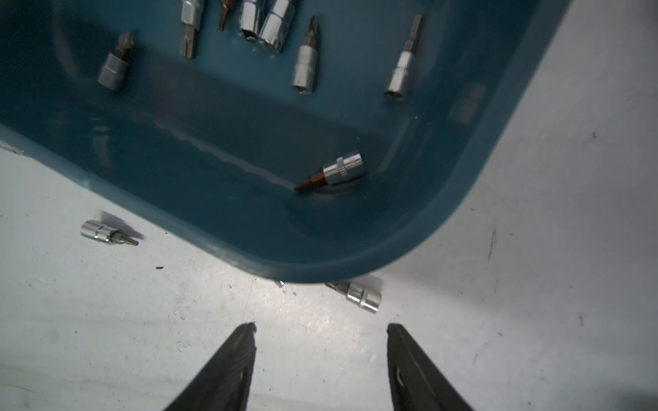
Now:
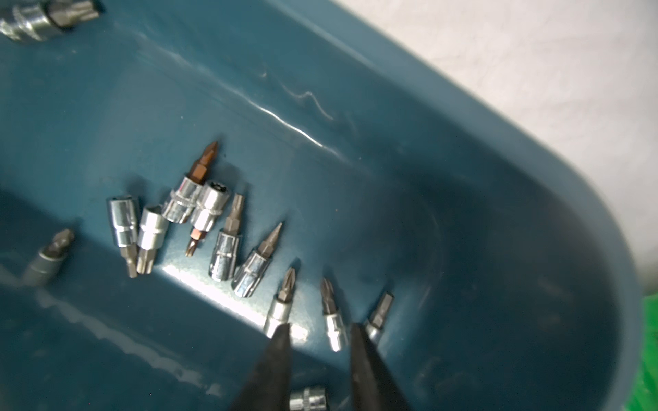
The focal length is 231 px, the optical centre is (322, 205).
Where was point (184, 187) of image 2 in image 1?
out of view
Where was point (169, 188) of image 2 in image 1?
out of view
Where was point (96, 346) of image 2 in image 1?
[153, 128]
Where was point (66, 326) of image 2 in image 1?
[131, 115]
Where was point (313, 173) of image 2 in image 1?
out of view
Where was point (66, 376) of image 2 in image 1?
[129, 126]
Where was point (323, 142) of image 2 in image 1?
out of view
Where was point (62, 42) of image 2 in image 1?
out of view
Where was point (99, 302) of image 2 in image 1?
[155, 104]
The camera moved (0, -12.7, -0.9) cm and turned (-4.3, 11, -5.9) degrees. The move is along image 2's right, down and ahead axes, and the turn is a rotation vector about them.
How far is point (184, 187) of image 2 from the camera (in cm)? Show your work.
Same point in image 1: out of view, so can't triangulate
Depth ≈ 10.3 cm
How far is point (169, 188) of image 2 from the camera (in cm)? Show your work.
Same point in image 1: out of view, so can't triangulate
Depth ≈ 11.2 cm
